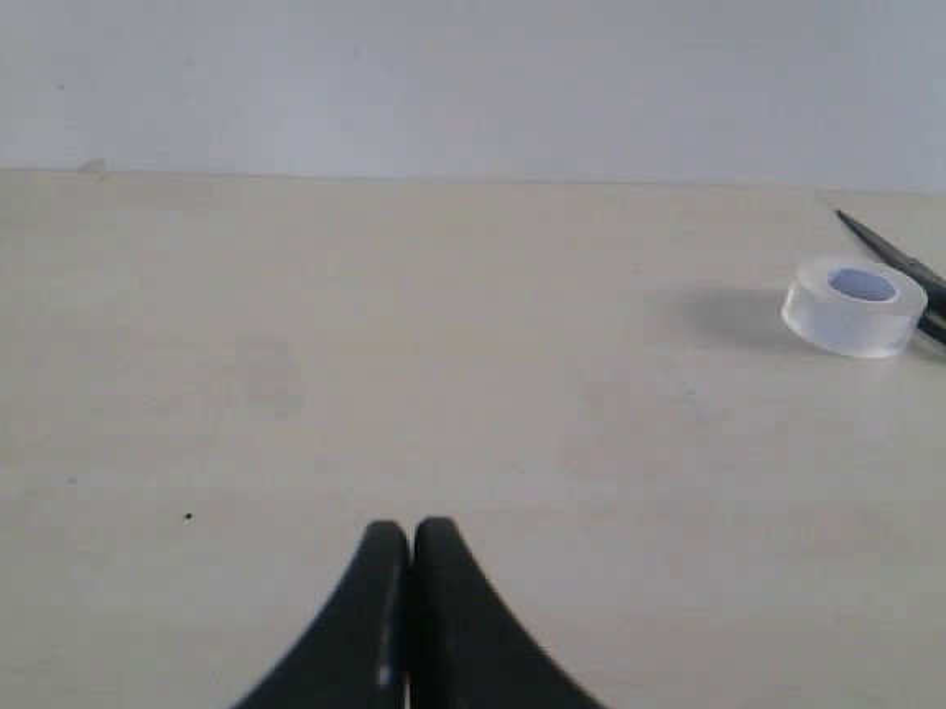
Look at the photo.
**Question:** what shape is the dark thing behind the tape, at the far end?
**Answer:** It narrows to a sharp point at its far end.

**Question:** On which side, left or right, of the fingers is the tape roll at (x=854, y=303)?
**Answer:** right

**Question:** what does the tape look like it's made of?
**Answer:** clear plastic

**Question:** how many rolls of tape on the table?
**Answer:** just one

